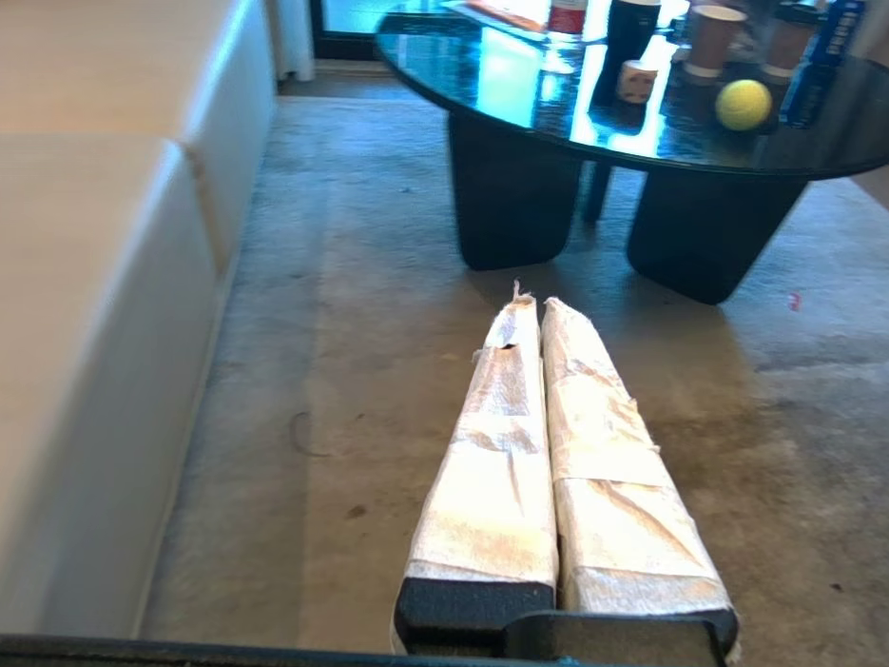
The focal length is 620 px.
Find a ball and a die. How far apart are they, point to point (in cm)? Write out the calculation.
Ball: at (744, 103), depth ≈ 83.5 cm
Die: at (636, 82), depth ≈ 89.5 cm
Offset across the image ≈ 14.4 cm
Depth offset = 89.5 - 83.5 = 6.0 cm
Distance = sqrt(offset across the image^2 + depth offset^2) = sqrt(14.4^2 + 6.0^2) = 15.6 cm
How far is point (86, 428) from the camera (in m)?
0.455
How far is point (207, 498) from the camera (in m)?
0.870
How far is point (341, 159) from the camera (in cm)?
164.8
